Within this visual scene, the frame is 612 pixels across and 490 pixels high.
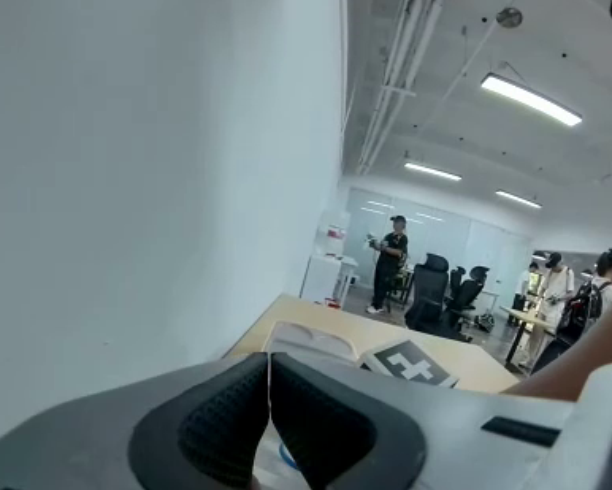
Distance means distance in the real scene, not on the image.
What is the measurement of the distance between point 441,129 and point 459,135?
0.380 metres

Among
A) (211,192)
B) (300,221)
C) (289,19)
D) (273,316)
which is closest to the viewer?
(211,192)

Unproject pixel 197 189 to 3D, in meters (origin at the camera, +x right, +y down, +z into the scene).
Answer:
(-0.135, -0.070, 0.274)

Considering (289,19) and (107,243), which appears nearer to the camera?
(107,243)

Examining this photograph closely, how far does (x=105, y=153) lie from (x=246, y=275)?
1.458ft

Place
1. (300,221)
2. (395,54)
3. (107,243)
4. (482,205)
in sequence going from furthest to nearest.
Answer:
(482,205) → (395,54) → (300,221) → (107,243)

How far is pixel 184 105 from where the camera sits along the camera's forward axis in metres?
0.205

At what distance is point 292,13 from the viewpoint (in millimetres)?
402

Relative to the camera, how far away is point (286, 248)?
3.221 feet

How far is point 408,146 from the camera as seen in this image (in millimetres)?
4601

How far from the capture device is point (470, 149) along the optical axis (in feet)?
14.200

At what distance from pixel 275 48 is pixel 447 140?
17.250 feet

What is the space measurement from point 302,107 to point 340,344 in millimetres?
669

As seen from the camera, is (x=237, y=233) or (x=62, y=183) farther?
(x=237, y=233)

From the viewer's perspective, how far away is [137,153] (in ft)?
0.539

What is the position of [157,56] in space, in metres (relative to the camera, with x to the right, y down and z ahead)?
(-0.122, -0.166, 0.147)

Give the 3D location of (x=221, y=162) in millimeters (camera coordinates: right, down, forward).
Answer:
(-118, -118, 313)

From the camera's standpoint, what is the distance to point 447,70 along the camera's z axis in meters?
2.537

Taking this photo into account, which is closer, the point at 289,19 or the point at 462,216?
the point at 289,19

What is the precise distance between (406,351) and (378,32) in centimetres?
327.5

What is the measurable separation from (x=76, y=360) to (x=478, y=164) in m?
6.089

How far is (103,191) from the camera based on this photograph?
0.466ft

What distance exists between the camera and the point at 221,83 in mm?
253
